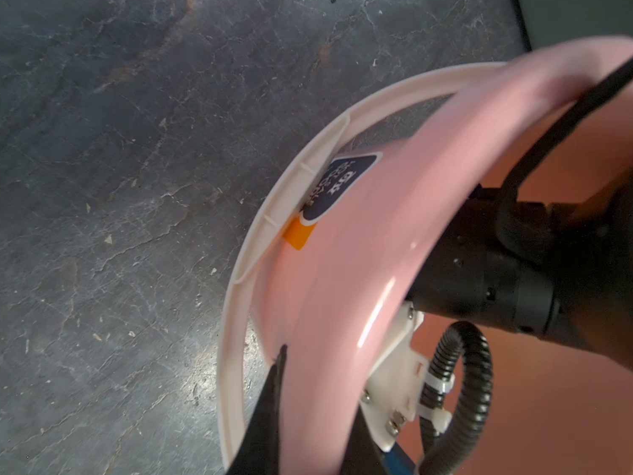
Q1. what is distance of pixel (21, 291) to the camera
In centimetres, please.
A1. 18.3cm

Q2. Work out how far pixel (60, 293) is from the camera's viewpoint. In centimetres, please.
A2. 19.1cm

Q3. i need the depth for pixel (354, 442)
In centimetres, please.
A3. 7.0cm

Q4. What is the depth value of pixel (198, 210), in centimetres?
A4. 22.2cm

